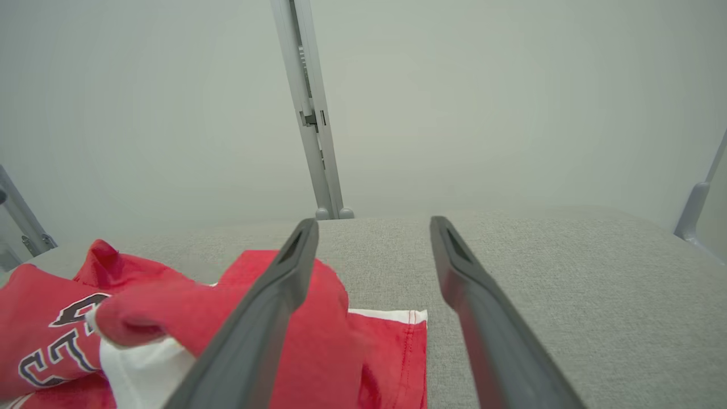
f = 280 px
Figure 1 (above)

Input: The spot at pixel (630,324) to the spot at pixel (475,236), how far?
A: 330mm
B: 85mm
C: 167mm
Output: C
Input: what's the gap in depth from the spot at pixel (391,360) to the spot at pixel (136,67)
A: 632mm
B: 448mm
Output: B
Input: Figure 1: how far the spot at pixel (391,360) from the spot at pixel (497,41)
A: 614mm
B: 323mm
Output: A
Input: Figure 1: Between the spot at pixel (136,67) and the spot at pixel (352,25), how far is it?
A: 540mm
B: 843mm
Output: A
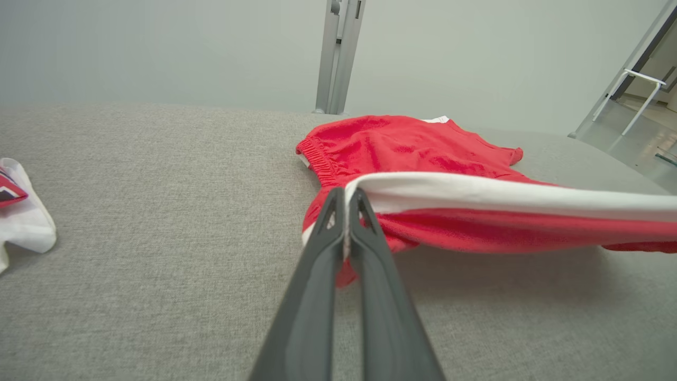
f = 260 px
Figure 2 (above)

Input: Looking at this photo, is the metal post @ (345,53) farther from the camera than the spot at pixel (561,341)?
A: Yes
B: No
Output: A
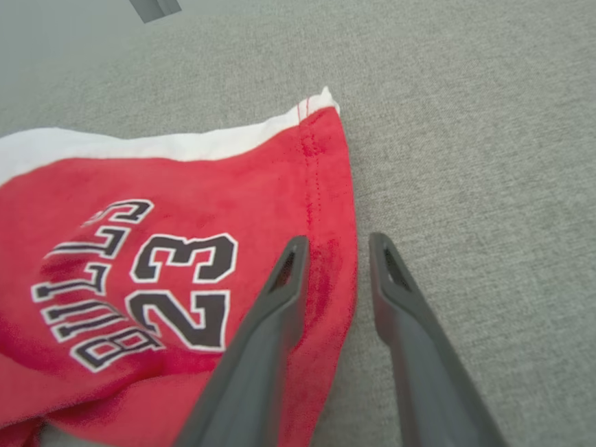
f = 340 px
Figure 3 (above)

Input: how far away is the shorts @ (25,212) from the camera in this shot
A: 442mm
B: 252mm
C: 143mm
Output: C
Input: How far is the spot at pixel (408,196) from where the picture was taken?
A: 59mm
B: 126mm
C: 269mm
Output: B
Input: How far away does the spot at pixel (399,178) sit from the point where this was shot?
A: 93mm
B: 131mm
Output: B
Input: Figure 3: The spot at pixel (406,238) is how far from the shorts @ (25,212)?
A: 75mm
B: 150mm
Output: B
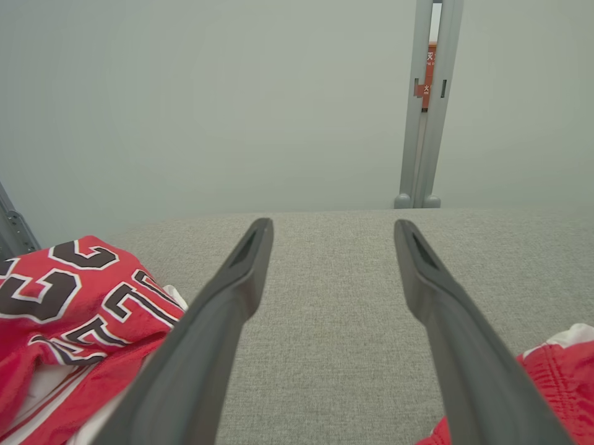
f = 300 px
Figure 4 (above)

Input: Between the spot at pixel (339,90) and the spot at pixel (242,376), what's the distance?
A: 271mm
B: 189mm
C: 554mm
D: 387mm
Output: C
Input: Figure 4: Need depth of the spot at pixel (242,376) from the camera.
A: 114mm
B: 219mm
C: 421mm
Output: B
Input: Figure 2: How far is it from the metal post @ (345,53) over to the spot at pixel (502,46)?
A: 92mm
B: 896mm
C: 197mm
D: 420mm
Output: D
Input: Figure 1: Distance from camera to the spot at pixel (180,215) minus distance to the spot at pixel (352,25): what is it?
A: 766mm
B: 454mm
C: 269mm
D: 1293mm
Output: C
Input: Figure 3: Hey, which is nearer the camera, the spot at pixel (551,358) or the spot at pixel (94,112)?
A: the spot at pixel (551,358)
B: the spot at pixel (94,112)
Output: A
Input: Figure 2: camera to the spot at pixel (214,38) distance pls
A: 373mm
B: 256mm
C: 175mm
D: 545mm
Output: D
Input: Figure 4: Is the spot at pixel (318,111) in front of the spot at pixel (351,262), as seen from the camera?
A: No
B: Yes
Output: A
